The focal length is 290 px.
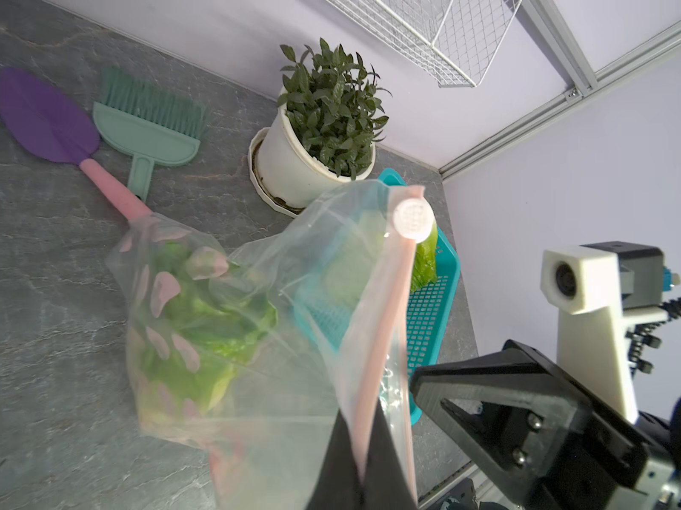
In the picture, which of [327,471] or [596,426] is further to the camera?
[596,426]

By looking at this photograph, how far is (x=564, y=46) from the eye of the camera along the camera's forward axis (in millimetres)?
507

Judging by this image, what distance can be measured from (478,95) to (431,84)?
0.131 metres

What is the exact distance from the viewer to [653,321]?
0.452ft

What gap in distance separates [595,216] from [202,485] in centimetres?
85.8

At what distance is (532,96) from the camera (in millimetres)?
661

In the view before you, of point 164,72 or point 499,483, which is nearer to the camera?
point 499,483

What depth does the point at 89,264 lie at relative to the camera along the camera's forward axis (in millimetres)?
335

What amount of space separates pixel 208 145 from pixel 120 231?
0.177 metres

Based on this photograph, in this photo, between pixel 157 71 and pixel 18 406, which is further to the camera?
pixel 157 71

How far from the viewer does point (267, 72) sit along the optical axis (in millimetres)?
525

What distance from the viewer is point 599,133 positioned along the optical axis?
2.059 feet

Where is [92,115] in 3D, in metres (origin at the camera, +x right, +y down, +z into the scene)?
(-0.311, -0.165, 0.372)

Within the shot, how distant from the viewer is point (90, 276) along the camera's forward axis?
1.093 feet

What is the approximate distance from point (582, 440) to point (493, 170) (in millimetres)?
813

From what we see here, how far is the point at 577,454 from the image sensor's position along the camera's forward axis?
13.2 cm

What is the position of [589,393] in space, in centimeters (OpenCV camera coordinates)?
(12.7, 6.6, 14.2)

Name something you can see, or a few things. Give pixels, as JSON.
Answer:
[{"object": "white round slider", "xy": [413, 217]}]
